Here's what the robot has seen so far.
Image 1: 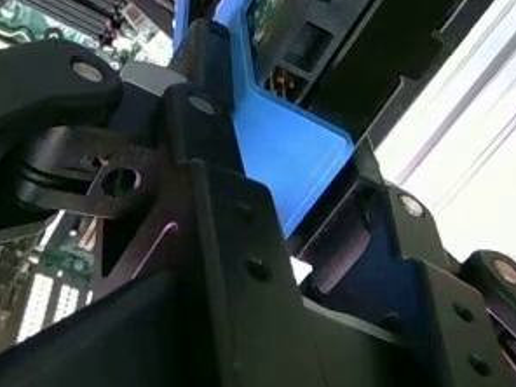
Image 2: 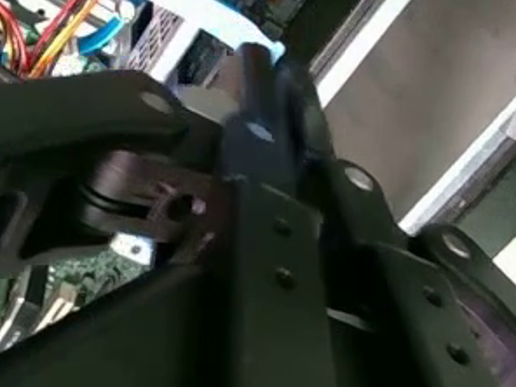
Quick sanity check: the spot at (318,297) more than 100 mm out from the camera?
No.
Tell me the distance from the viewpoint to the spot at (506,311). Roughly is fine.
109 mm.
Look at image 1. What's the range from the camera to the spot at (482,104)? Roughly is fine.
464 mm.
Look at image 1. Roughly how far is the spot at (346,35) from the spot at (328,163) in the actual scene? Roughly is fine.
24 mm.
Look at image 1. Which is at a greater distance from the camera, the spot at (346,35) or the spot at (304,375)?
The spot at (346,35).
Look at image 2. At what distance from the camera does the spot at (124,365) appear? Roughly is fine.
73 mm.
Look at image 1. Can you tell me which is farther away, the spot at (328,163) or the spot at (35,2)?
The spot at (35,2).
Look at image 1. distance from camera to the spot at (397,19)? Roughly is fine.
127 mm.
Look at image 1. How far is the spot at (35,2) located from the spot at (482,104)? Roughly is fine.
292 mm.
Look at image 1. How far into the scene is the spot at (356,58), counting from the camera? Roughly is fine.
131 mm.
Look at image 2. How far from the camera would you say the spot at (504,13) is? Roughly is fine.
227 mm.
